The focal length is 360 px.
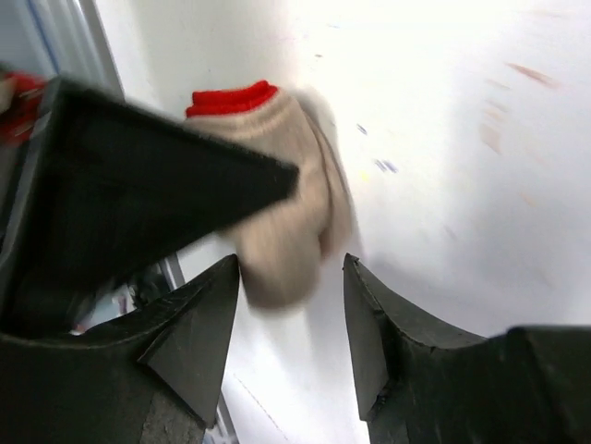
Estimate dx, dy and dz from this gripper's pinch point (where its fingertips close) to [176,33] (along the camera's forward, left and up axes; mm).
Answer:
(24, 56, 108)

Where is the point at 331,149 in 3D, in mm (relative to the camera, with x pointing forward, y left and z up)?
(145, -11, 28)

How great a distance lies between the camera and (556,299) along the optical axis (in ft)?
0.373

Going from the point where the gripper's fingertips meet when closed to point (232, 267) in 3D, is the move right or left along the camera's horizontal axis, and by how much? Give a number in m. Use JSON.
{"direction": "left", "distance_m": 0.022}

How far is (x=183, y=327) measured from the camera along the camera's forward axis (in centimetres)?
8.4

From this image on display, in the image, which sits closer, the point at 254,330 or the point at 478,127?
the point at 478,127

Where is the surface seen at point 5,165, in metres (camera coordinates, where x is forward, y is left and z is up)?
(0.099, 0.082, 0.015)

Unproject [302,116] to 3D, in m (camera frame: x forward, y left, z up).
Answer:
(0.136, 0.000, 0.039)

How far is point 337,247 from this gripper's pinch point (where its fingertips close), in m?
0.025

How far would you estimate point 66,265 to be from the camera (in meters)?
0.106

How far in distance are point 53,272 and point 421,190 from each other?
119 mm

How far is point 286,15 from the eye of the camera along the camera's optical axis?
5.19 inches

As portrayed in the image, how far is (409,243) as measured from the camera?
0.461ft

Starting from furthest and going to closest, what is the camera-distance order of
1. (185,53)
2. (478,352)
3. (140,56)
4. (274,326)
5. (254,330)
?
1. (254,330)
2. (274,326)
3. (140,56)
4. (185,53)
5. (478,352)

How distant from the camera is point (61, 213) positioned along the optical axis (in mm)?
103

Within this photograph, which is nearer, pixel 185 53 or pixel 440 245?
pixel 440 245

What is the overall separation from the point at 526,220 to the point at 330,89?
0.260 feet

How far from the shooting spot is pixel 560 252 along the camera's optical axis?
0.107 metres

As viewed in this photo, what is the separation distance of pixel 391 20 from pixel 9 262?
0.127 meters

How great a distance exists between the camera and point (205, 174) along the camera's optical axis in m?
0.121

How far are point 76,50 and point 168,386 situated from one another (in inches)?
9.95

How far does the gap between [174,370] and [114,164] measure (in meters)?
0.064

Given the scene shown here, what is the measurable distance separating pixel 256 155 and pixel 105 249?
0.057 meters

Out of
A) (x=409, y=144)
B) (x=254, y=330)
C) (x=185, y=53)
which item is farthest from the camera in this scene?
(x=254, y=330)

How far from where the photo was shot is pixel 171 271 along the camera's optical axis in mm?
299

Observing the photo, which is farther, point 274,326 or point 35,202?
point 274,326

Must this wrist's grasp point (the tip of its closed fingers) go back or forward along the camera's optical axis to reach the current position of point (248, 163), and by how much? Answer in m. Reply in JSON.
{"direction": "back", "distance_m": 0.021}
